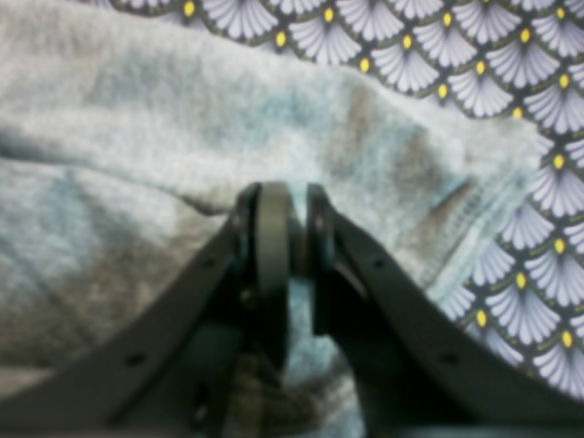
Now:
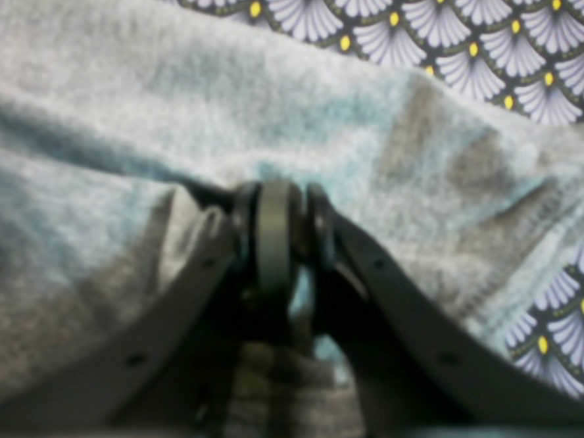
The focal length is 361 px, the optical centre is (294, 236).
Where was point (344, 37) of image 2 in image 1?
[280, 33]
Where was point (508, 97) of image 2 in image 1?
[442, 86]
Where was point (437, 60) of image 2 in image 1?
[372, 53]
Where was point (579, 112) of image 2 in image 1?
[509, 97]
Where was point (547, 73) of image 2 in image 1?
[478, 63]
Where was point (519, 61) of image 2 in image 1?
[452, 52]
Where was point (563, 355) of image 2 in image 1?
[508, 330]
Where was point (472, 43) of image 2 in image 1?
[406, 36]
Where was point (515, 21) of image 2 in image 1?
[447, 14]
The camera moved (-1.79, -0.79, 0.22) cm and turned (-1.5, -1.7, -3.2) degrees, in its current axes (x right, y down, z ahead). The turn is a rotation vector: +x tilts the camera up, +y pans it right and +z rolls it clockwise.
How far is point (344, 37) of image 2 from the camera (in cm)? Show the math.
Match in image 1: (280, 33)
Lens distortion: small
With the camera's turn undone = (280, 33) rotated by (1.5, 1.7, 3.2) degrees = (302, 20)
Disparity in x = 302 − 344 = -42 px
Pixels from centre = 302 − 294 = 8 px
Depth = (focal length × move right − pixels from centre × move ahead) / disparity = (361 × (-1.79) − 8 × 0.22) / (-42) = (-646.19 − 1.76) / (-42) = -647.95 / (-42) = 15.4 cm
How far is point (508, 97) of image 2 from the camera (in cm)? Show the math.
Match in image 1: (442, 86)
Lens distortion: small
With the camera's turn undone = (442, 86) rotated by (1.5, 1.7, 3.2) degrees = (465, 82)
Disparity in x = 465 − 508 = -43 px
Pixels from centre = 465 − 294 = 171 px
Depth = (focal length × move right − pixels from centre × move ahead) / disparity = (361 × (-1.79) − 171 × 0.22) / (-43) = (-646.19 − 37.62) / (-43) = -683.81 / (-43) = 15.9 cm
